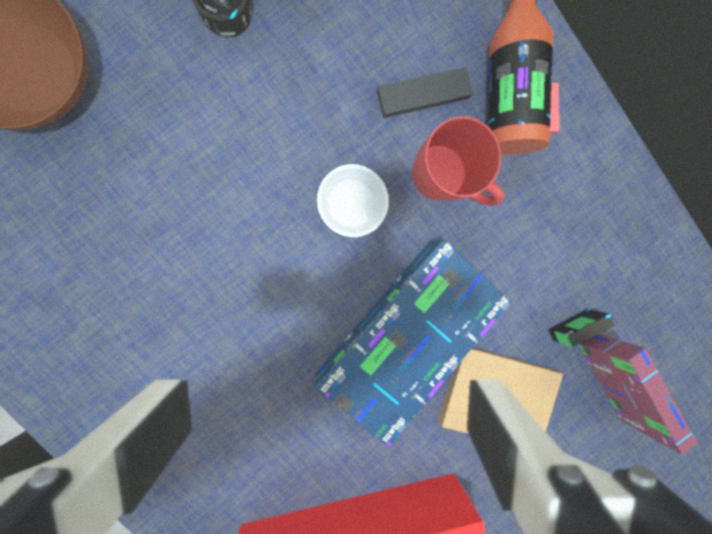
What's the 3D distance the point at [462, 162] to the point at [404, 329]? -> about 0.203 m
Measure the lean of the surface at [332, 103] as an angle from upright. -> about 90 deg
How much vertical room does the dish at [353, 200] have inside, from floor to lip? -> about 0.020 m
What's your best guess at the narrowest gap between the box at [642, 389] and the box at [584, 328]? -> about 0.012 m
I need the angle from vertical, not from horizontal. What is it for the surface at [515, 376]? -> about 90 deg
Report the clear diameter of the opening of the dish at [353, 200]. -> about 0.069 m
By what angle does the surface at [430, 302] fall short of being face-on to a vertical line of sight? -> about 0 deg
